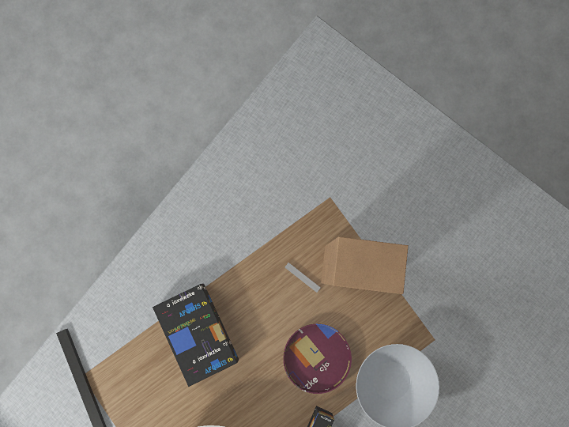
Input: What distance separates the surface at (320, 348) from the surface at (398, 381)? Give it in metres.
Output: 0.144 meters
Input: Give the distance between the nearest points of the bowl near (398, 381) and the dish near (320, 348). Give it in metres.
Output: 0.024 meters
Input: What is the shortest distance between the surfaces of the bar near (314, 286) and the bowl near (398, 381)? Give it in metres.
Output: 0.137 meters
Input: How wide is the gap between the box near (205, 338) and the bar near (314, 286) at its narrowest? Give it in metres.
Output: 0.138 meters
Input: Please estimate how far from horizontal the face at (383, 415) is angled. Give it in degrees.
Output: 56 deg
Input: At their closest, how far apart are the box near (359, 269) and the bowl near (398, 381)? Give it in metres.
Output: 0.088 meters
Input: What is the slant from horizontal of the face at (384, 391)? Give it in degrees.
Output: 0 deg
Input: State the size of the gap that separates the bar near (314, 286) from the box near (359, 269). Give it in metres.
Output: 0.007 meters
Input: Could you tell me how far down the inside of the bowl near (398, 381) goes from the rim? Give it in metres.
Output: 0.051 meters
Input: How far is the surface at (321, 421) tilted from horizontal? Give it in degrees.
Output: 0 deg
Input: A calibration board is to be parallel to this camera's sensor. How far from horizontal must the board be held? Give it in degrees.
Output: 6 deg
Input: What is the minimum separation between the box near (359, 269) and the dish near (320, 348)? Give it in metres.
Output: 0.068 meters
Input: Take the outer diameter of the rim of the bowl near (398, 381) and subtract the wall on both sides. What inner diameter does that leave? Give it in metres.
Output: 0.132 meters
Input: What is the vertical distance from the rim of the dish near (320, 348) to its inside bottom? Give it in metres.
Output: 0.014 meters
